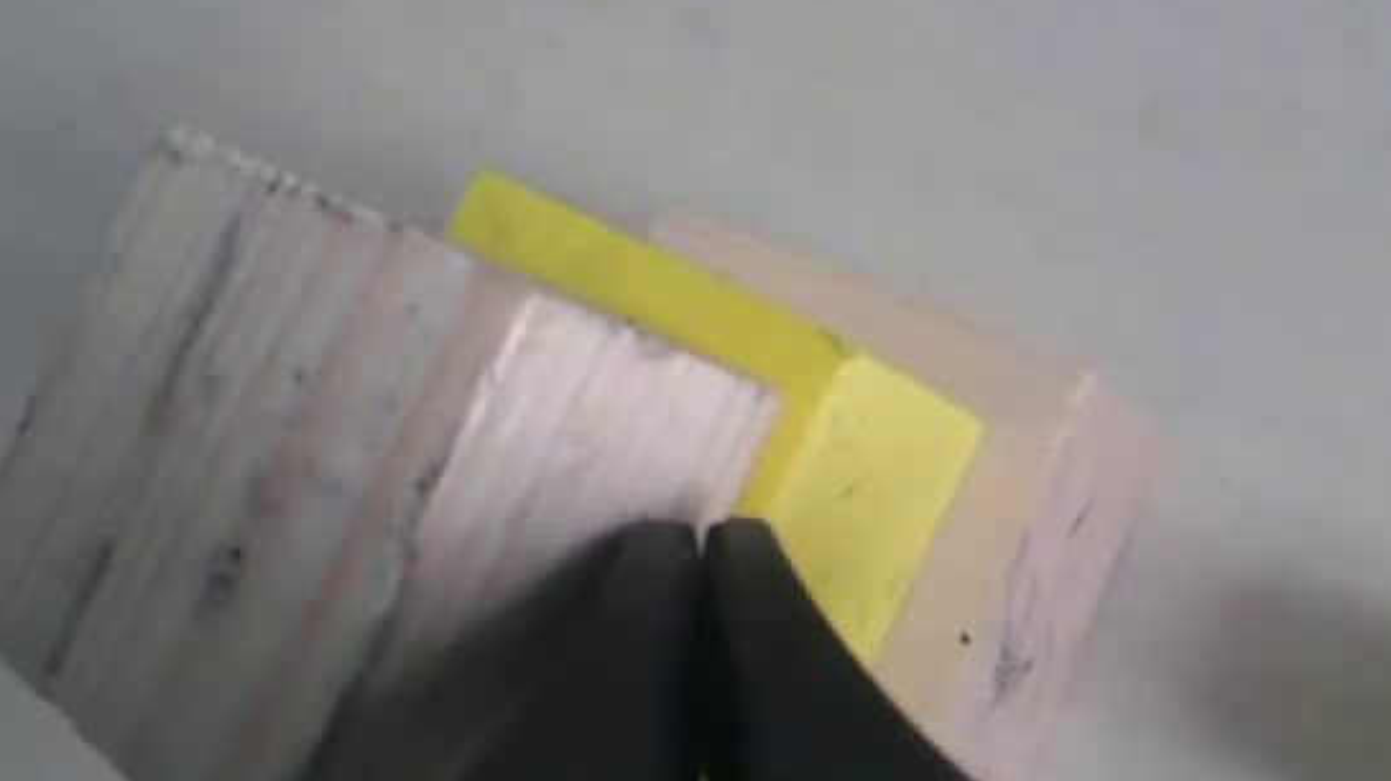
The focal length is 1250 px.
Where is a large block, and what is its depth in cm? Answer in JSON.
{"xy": [317, 453], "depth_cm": 10.1}
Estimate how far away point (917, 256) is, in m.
0.281
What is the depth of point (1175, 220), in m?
0.256
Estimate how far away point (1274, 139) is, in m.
0.251
